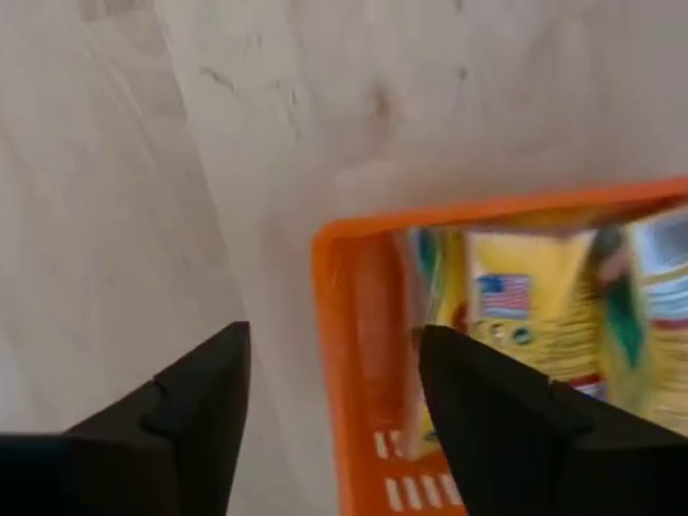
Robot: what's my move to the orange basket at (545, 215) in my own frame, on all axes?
For the tool tip to get to the orange basket at (545, 215), move it 3 in right, 1 in up and 2 in forward.
